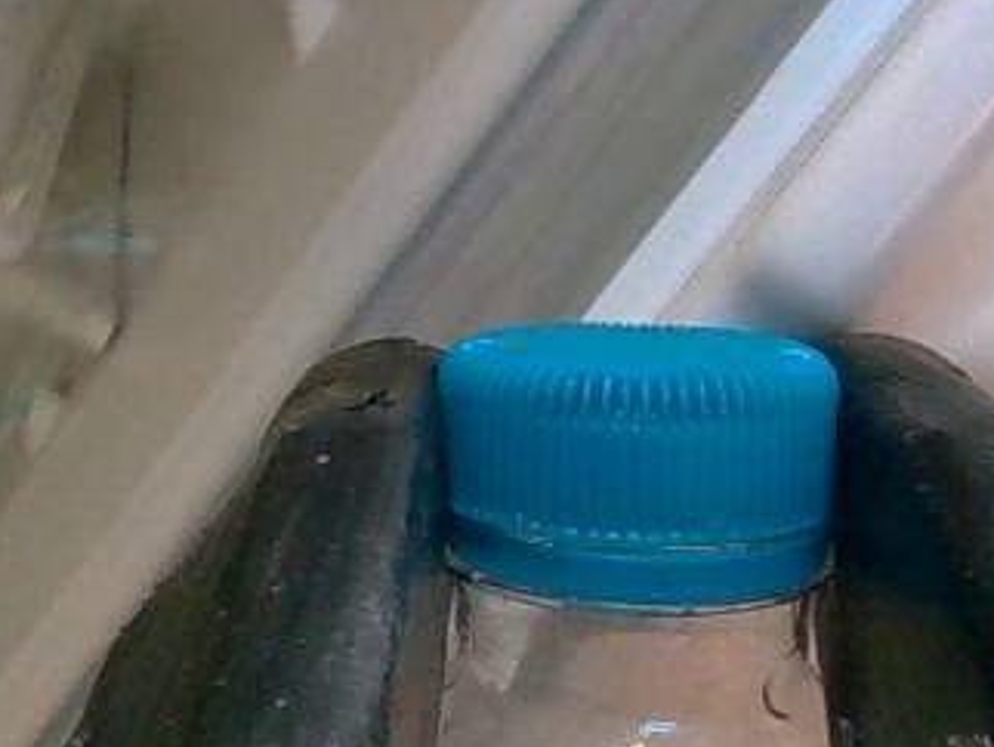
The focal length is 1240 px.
**Question:** How wide do my fingers need to spread to hold the blue cap at (634, 467)? Tell me briefly.
**Answer:** About 2.7 cm.

